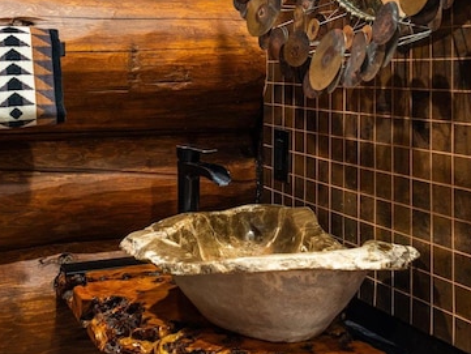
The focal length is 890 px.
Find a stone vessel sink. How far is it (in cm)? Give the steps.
Pixel: (262, 268)
Opposite edges: (121, 244), (416, 257)
Apparent size = sqrt((416 - 121)^2 + (257 - 244)^2) = 295 px
Real size ≈ 47.6 cm
Distance from the camera = focal length * real size / apparent size = 890 * 47.6 / 295 = 143.6 cm
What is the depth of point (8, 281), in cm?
195.4
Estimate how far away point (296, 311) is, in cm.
140.1
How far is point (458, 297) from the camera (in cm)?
144.8
